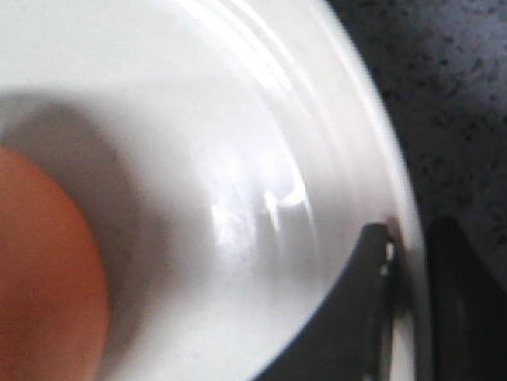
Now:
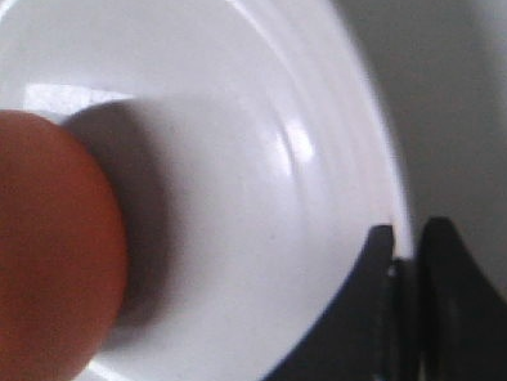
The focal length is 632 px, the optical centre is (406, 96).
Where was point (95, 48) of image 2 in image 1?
out of view
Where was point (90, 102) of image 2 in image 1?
out of view
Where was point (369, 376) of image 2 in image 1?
on the gripper
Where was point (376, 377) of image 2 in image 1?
on the gripper
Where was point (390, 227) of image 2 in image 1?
on the gripper
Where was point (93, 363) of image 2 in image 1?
out of view
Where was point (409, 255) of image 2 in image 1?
on the gripper
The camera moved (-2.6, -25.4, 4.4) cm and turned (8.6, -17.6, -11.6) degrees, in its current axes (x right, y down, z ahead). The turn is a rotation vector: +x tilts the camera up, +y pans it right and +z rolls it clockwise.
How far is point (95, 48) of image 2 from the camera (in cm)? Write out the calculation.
Match in image 1: out of view, so can't triangulate
Depth by eye ≈ 17.3 cm
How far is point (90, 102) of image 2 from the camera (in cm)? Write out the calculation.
Match in image 1: out of view, so can't triangulate
Depth by eye ≈ 17.6 cm
